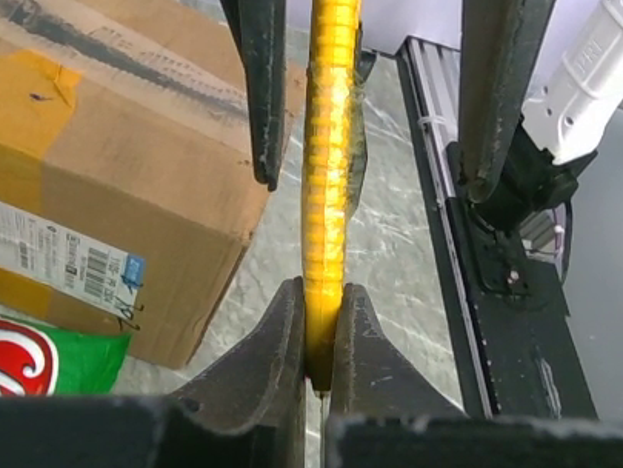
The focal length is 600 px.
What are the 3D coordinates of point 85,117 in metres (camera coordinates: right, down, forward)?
(-0.114, -0.059, 0.311)

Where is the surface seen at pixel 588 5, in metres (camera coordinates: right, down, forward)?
(0.372, -0.307, 0.776)

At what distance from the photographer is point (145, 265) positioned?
1.125ft

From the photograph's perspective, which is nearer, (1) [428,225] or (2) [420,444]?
(2) [420,444]

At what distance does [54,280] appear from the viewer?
384mm

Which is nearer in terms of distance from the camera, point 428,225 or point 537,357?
point 537,357

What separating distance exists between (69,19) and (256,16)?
276 millimetres

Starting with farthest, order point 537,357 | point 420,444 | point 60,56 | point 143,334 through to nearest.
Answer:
point 537,357 > point 143,334 > point 60,56 > point 420,444

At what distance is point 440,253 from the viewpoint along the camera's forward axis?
0.612 m

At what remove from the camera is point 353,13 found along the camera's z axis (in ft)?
0.384

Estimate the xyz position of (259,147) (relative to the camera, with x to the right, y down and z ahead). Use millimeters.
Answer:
(-10, -17, 121)

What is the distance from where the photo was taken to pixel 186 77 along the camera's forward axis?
0.351 metres

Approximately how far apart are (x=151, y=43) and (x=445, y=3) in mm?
530

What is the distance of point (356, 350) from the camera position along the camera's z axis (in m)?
0.098

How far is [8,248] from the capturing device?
368 mm

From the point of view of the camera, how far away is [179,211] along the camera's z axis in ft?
0.989

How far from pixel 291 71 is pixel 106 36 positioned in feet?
0.379

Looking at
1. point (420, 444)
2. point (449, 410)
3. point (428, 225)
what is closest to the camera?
point (420, 444)

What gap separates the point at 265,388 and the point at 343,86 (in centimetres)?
6.3

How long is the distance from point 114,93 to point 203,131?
5.0 centimetres

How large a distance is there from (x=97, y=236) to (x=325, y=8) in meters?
0.250

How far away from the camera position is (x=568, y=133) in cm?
50.5

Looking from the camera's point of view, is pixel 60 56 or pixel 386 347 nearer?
pixel 386 347
